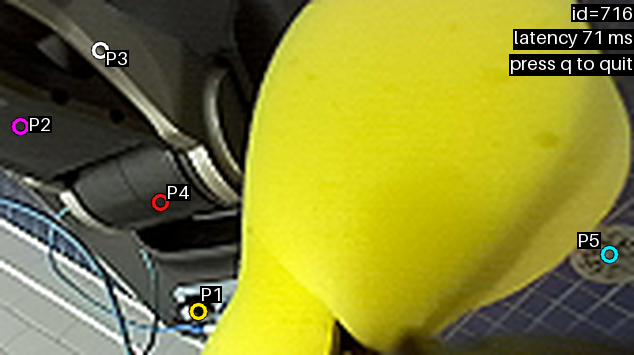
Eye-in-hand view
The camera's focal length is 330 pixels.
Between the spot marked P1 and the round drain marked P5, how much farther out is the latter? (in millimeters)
177 mm
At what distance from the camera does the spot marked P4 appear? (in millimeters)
276 mm
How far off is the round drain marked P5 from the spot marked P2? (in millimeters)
841 mm
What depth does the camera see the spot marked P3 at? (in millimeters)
192 mm
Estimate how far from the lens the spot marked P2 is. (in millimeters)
202 mm
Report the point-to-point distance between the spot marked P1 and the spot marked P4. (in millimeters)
204 mm
